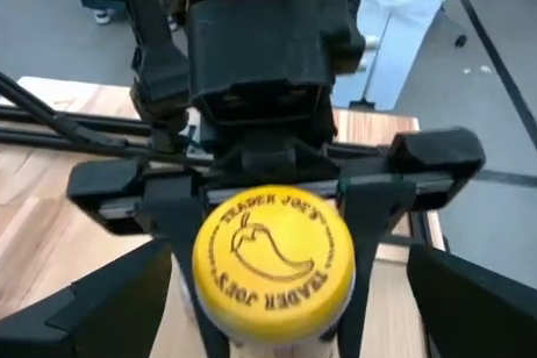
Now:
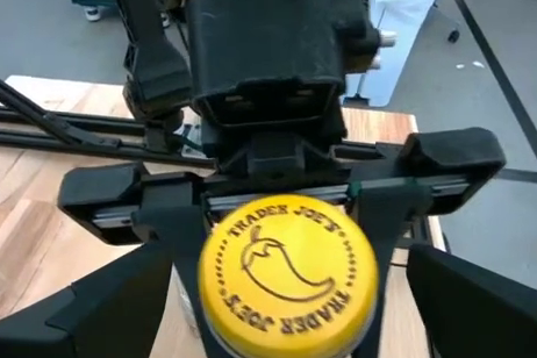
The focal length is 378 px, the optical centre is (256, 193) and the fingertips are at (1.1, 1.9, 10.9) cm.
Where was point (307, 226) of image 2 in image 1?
[292, 213]
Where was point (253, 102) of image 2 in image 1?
[247, 102]
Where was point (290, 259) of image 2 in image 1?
[275, 243]
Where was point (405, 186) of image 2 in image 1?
[391, 182]
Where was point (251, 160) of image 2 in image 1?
[246, 156]
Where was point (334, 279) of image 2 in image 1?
[314, 261]
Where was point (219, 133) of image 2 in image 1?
[216, 130]
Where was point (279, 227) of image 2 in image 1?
[266, 214]
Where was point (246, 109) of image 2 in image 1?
[241, 108]
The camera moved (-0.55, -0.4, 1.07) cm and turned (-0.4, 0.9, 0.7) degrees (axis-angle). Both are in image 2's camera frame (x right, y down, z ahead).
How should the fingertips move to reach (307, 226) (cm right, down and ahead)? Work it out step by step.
Match in image 1: (292, 213)
Lens distortion: small
Without the rotation = (292, 213) rotated by (0.4, -0.9, -0.7) degrees = (286, 210)
Parallax in x = 286 - 307 = -21 px
Pixels from centre = 286 - 256 = 30 px
Depth = (focal length · move right - pixels from centre · move ahead) / parallax = (378 · (-0.55) - 30 · 1.07) / (-21) = (-207.9 - 32.1) / (-21) = -240 / (-21) = 11.4 cm
Right of the camera = (x - centre x) · depth / focal length = (307 - 256) · 11.4 / 378 = 1.5 cm
Down from the camera = (y - centre y) · depth / focal length = (226 - 193) · 11.4 / 378 = 1.0 cm
From the fingertips = (right, down, depth) - fingertips = (1.5, 1.0, 11.4) - (1.1, 1.9, 10.9) = (0.4, -0.9, 0.5) cm
Would the fingertips close on that exact spot? maybe
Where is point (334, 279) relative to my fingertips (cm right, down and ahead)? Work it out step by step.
Match in image 1: (314, 261)
Lens distortion: small
Without the rotation = (314, 261) rotated by (0.4, -0.9, -0.7) degrees = (309, 257)
Parallax in x = 309 - 334 = -25 px
Pixels from centre = 309 - 256 = 53 px
Depth = (focal length · move right - pixels from centre · move ahead) / parallax = (378 · (-0.55) - 53 · 1.07) / (-25) = (-207.9 - 56.71) / (-25) = -264.61 / (-25) = 10.6 cm
Right of the camera = (x - centre x) · depth / focal length = (334 - 256) · 10.6 / 378 = 2.2 cm
Down from the camera = (y - centre y) · depth / focal length = (279 - 193) · 10.6 / 378 = 2.4 cm
From the fingertips = (right, down, depth) - fingertips = (2.2, 2.4, 10.6) - (1.1, 1.9, 10.9) = (1.1, 0.5, -0.3) cm
Would the fingertips close on that exact spot? yes
